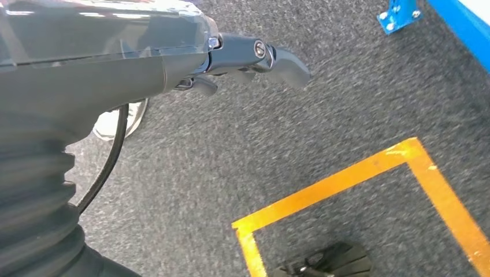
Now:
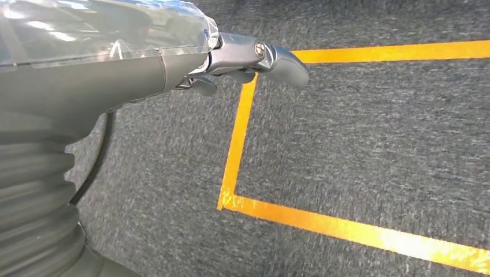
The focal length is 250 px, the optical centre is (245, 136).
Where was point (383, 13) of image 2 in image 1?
out of view
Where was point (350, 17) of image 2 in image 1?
out of view
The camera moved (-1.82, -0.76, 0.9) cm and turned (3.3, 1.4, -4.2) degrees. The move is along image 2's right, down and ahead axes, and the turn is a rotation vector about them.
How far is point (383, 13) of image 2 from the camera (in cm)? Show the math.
Match in image 1: out of view, so can't triangulate
Depth by eye: about 36.2 cm
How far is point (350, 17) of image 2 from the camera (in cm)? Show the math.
Match in image 1: out of view, so can't triangulate
Depth by eye: about 38.1 cm
